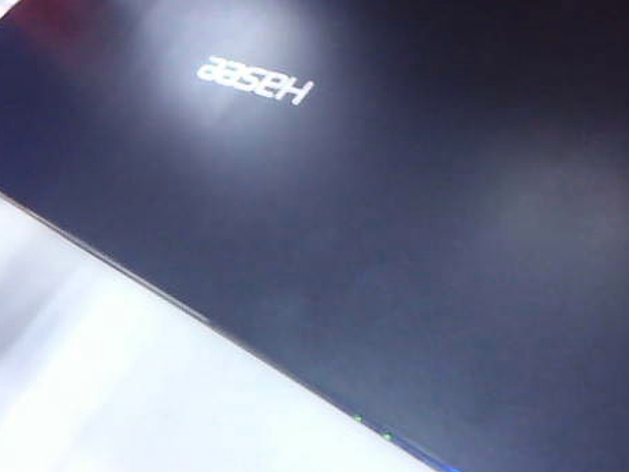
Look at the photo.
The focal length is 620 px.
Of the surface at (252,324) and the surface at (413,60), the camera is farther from the surface at (413,60).
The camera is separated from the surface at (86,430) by 236 mm.
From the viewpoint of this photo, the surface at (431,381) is 122 mm away.
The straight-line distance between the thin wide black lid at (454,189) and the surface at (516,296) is 33 mm.
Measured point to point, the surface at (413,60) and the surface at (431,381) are 97 mm apart.
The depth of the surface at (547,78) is 160 mm.
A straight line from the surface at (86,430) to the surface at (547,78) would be 199 mm long.
